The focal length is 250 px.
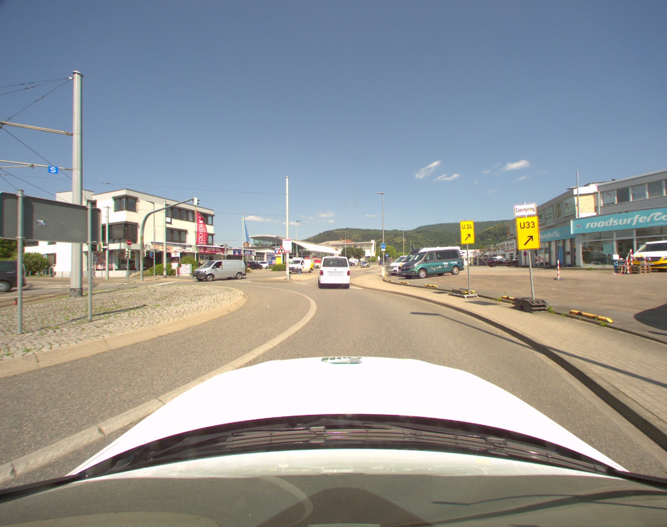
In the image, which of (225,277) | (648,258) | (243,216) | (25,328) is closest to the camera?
(25,328)

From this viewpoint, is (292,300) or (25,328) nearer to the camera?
(25,328)

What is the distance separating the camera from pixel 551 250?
91.5 ft

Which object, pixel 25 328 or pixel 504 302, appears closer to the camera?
pixel 25 328

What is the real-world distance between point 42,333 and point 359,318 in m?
6.62

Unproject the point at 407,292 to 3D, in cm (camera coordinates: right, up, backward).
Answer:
(333, -144, -1190)

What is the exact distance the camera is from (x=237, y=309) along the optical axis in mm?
7766

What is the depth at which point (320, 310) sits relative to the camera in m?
7.91

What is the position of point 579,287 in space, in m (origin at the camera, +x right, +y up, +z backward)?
(9.57, -0.98, -9.91)

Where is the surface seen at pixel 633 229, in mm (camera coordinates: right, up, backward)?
(23233, 2516, -19628)

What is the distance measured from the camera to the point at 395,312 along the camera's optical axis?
7744 mm

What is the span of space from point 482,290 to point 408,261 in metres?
8.73

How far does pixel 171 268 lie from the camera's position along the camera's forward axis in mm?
31329

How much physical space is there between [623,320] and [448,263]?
13.3m

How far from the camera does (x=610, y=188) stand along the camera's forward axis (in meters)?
33.1

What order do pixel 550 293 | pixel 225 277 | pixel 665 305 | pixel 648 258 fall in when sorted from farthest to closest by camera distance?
pixel 225 277 → pixel 648 258 → pixel 550 293 → pixel 665 305

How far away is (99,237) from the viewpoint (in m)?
5.93

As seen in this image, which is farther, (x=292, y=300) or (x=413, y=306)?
(x=292, y=300)

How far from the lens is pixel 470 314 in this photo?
7.21 m

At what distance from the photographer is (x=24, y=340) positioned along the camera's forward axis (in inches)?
171

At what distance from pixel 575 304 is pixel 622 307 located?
0.89 meters

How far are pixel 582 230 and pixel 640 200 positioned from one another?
18.0 meters

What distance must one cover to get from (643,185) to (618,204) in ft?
9.37
